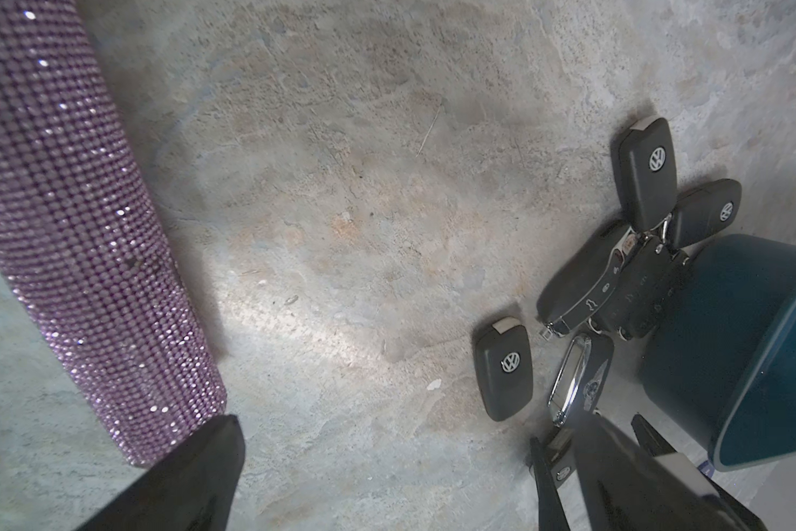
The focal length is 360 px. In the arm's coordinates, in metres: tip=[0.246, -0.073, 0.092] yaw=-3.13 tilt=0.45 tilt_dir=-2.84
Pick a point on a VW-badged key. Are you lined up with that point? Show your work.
VW-badged key: at (505, 368)
Spot straight below the gripper: (334, 282)
Offset right in the image ≈ 0.088 m
Offset up in the image ≈ -0.062 m
Image right, in the arm's axes = (cos(yaw), sin(yaw)) = (cos(-3.13), sin(-3.13)) = (-1.000, -0.012)
Image up, in the arm's axes = (-sin(yaw), cos(yaw)) = (0.012, -1.000)
Move = offset right * image right + offset up * image up = 0.088 * (-1.000, -0.012) + (-0.062) * (0.012, -1.000) = (-0.089, 0.061) m
Target = tip + move = (0.246, -0.073) + (-0.089, 0.061) = (0.157, -0.012) m
Length of the move = sqrt((-0.089)^2 + 0.061^2) = 0.108 m
Lined up (within 0.02 m)? 0.108 >= 0.02, so no
